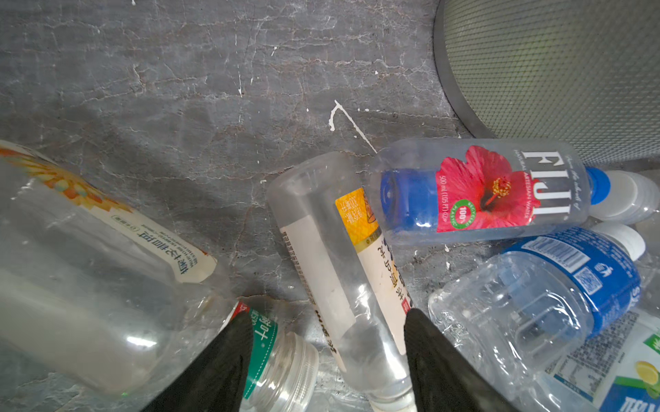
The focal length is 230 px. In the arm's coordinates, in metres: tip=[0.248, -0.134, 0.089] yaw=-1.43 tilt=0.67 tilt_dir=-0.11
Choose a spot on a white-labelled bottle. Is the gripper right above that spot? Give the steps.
White-labelled bottle: pixel (340, 253)
Spot straight below the gripper: (317, 306)
Gap right in the image: about 0.010 m
Gap up in the image: about 0.027 m
Image right, in the arm's axes = (cos(yaw), sin(yaw)) = (cos(-1.43), sin(-1.43)) = (0.140, -0.990)
Image up, in the arm's axes = (-sin(yaw), cos(yaw)) = (0.990, 0.140)
Move = gap right * image right + gap up * image up = 0.010 * (0.140, -0.990) + 0.027 * (0.990, 0.140) = (0.028, -0.006) m
New position = tip + move = (0.248, -0.134) + (0.028, -0.006) = (0.276, -0.140) m
Distance to move = sqrt(0.028^2 + (-0.006)^2) = 0.029 m
Lined up (within 0.02 m)? 0.029 >= 0.02, so no
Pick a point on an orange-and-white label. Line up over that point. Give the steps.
Orange-and-white label: pixel (374, 253)
Spot straight below the gripper: (317, 306)
Gap right in the image: about 0.030 m
Gap up in the image: about 0.027 m
Image right, in the arm's axes = (cos(yaw), sin(yaw)) = (cos(-1.43), sin(-1.43)) = (0.140, -0.990)
Image up, in the arm's axes = (-sin(yaw), cos(yaw)) = (0.990, 0.140)
Move = gap right * image right + gap up * image up = 0.030 * (0.140, -0.990) + 0.027 * (0.990, 0.140) = (0.031, -0.026) m
New position = tip + move = (0.248, -0.134) + (0.031, -0.026) = (0.279, -0.160) m
Distance to move = sqrt(0.031^2 + (-0.026)^2) = 0.040 m
Already lined up (within 0.02 m)? 0.040 >= 0.02, so no
